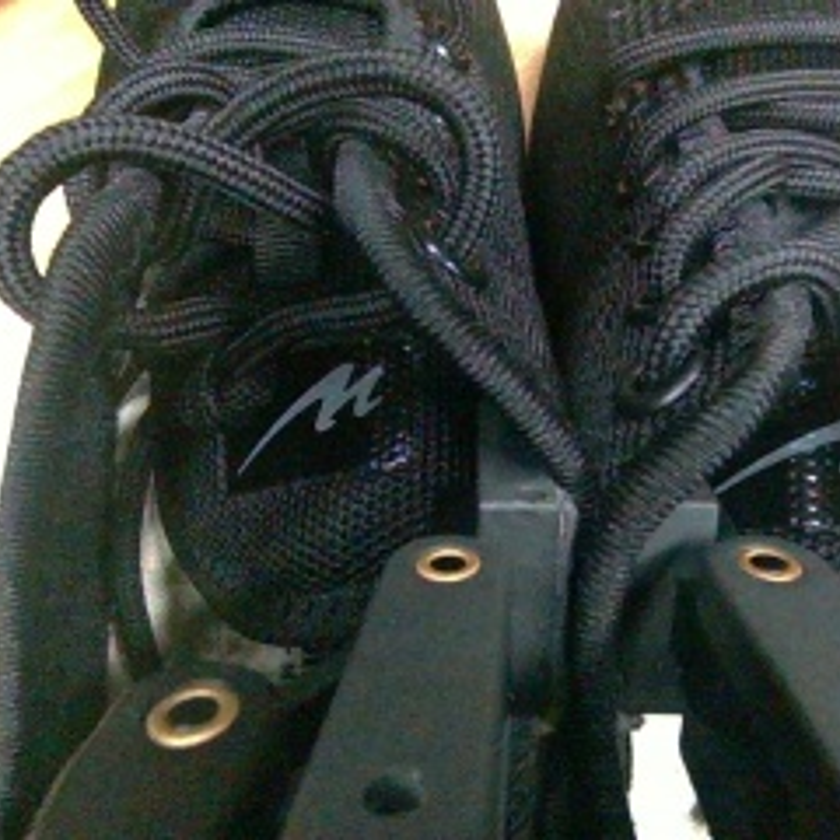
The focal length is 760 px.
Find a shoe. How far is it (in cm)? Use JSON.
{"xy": [278, 306], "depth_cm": 9.7}
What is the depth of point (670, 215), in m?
0.094
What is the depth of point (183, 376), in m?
0.098
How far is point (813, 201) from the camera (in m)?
0.095
